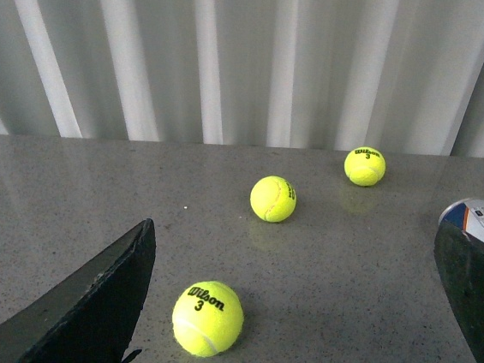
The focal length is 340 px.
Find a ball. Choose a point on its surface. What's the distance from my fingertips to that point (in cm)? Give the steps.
Where the fingertips would meet: at (291, 234), depth ~ 10.2 cm
Ball: at (208, 318), depth ~ 30.6 cm
Forward = object depth - fingertip depth = 30.6 - 10.2 = 20.4 cm
Right of the fingertips ~ -5.6 cm
Down from the fingertips ~ 11.8 cm
Distance = sqrt(forward**2 + right**2 + down**2) = sqrt(20.4**2 + (-5.6)**2 + 11.8**2) = 24.2 cm
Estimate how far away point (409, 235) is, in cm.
50.1
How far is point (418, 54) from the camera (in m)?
0.619
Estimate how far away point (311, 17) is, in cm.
57.0
